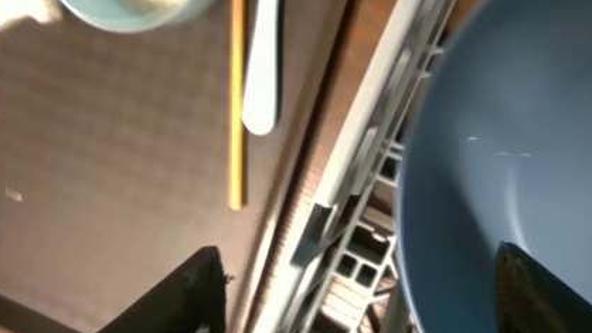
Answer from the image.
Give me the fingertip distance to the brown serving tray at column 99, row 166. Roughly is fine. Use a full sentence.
The gap between the jaw tips and the brown serving tray is about 30 centimetres.
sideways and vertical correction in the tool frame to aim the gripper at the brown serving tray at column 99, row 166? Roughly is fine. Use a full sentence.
In the gripper's own frame, pointing the fingers straight at the brown serving tray at column 99, row 166 calls for a shift of 19 centimetres left and 10 centimetres down.
